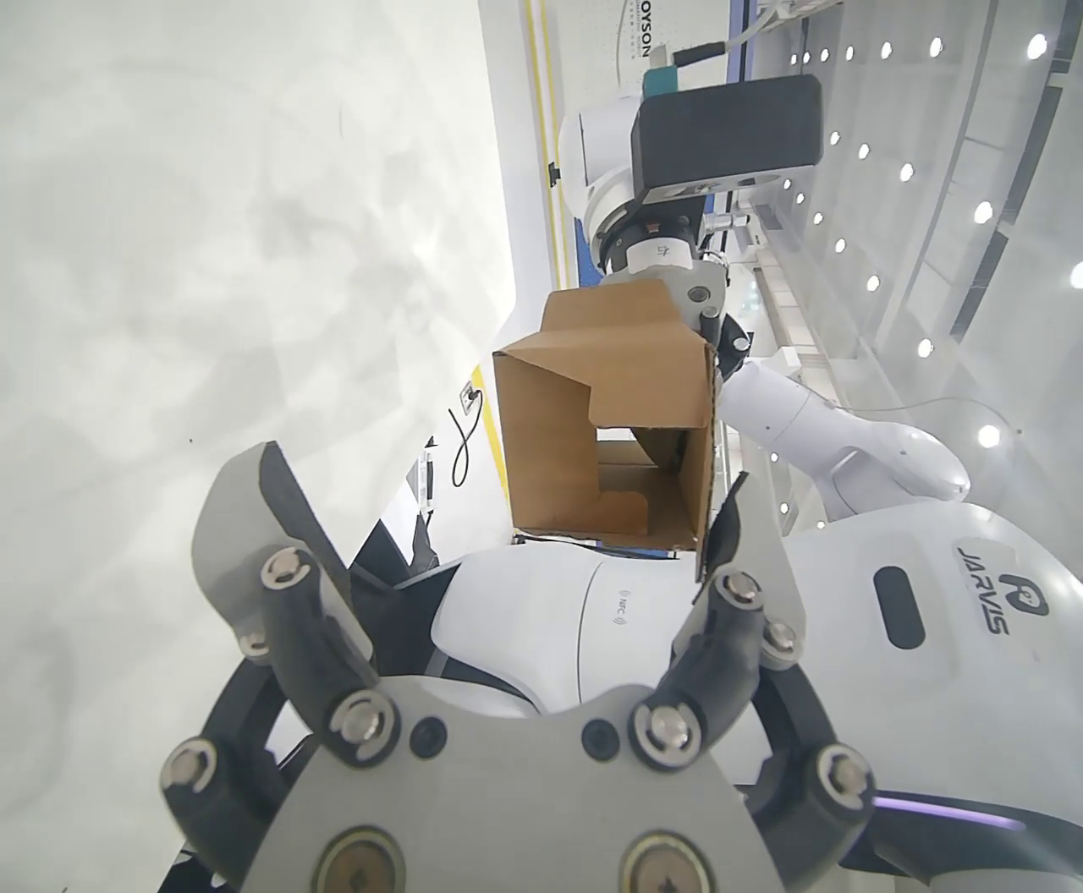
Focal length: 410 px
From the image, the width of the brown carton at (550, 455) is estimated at 7.8 centimetres.
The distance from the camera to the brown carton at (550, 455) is 16.5 centimetres.
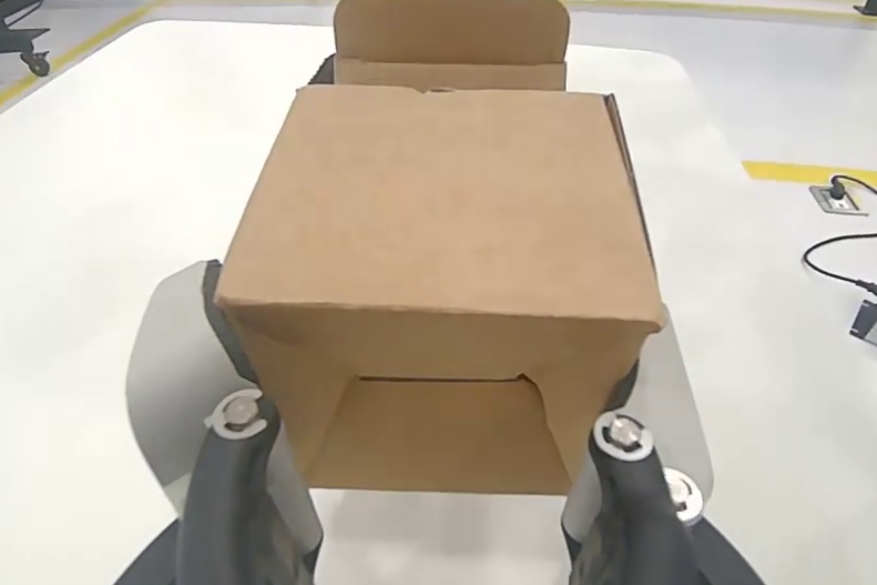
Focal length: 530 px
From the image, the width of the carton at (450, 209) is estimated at 7.8 centimetres.
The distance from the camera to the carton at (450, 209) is 10.5 centimetres.
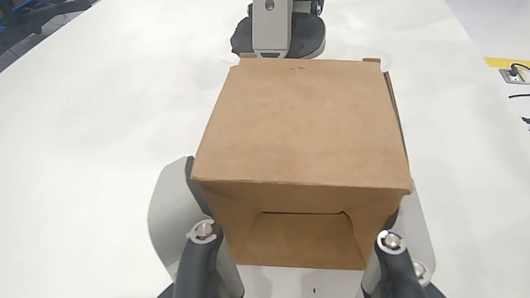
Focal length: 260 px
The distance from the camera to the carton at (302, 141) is 10.1 centimetres.
